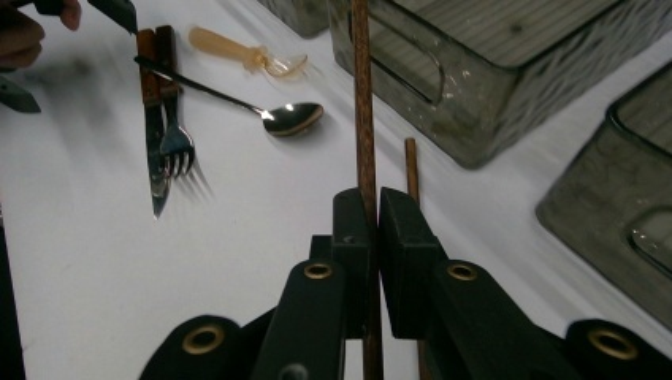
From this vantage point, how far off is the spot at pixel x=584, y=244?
6.6 in

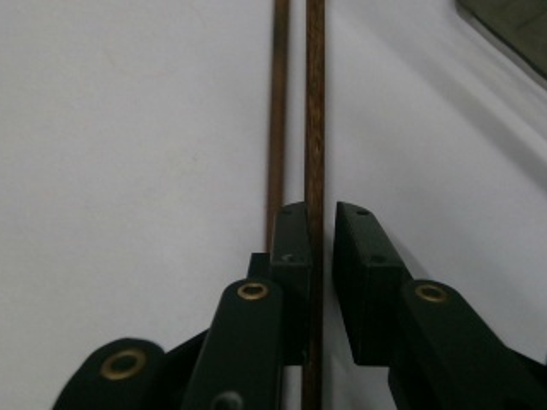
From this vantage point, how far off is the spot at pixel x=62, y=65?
5.6 in

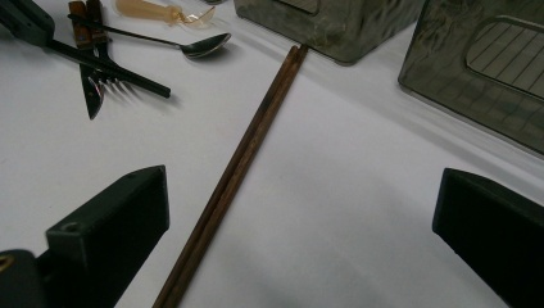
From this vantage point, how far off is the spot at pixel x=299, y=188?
6.2 in

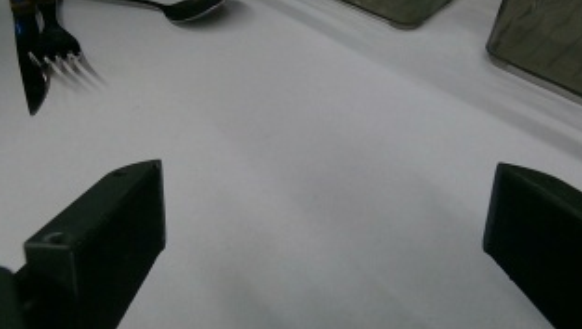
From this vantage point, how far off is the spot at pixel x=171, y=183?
6.5 in

